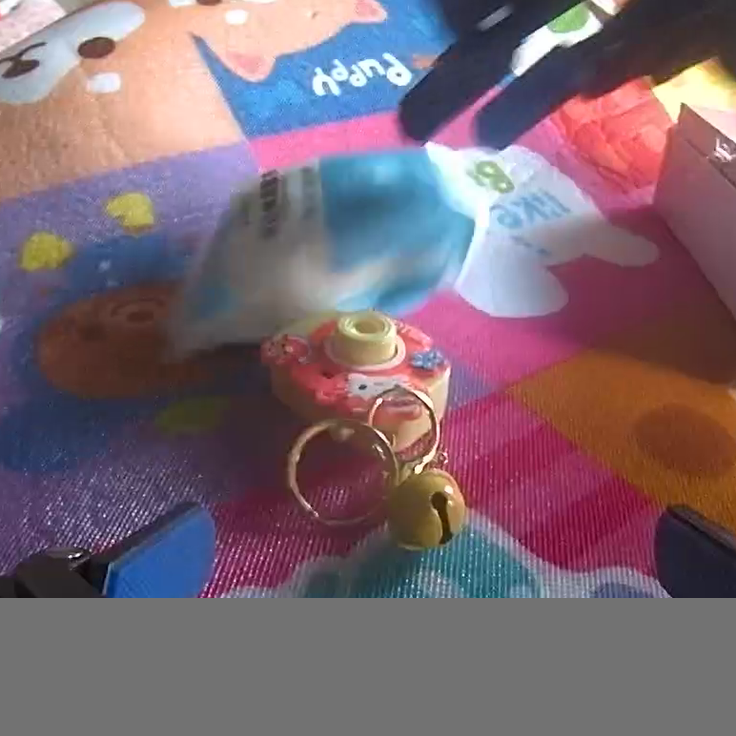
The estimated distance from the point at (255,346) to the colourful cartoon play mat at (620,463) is 13.0 cm.
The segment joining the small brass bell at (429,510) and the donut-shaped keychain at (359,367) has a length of 5.4 cm.
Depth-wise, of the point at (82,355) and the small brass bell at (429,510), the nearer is the small brass bell at (429,510).
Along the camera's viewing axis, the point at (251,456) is 20.2 cm out.
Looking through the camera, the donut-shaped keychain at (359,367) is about 20.8 cm away.
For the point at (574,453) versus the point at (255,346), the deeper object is the point at (255,346).
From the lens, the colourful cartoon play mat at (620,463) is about 20.7 cm away.
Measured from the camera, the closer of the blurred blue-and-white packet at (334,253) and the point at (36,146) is the blurred blue-and-white packet at (334,253).
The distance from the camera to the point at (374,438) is 18.9 cm.
